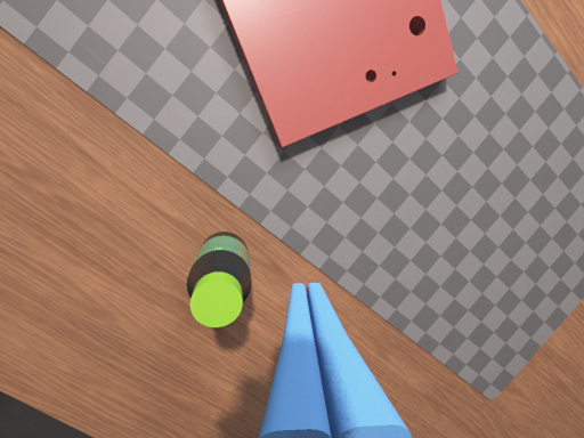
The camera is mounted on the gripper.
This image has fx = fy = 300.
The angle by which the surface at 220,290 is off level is 0°.
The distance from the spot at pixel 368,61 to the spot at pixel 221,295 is 211 millimetres.
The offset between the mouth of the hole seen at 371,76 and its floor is 9 millimetres.
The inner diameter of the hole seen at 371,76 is 10 millimetres.
